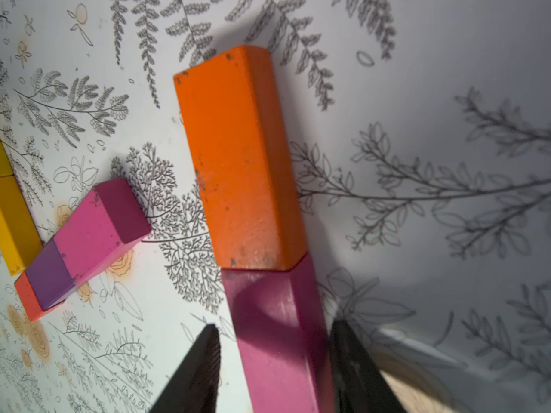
Prompt: camera to the magenta block near (279,352) distance pls
Response: approximately 88 mm

